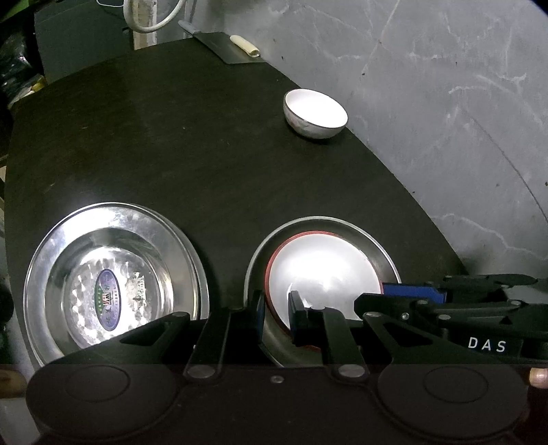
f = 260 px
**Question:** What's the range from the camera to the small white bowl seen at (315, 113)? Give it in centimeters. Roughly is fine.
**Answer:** 32 cm.

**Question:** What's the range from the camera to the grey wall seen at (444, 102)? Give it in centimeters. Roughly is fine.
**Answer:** 22 cm.

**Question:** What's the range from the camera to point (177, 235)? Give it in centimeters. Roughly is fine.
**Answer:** 19 cm.

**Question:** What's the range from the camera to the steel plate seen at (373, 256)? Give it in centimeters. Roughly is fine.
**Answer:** 19 cm.

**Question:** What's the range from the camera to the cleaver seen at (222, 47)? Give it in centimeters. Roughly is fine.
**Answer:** 40 cm.

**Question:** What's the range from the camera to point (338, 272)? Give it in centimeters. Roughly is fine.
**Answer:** 19 cm.

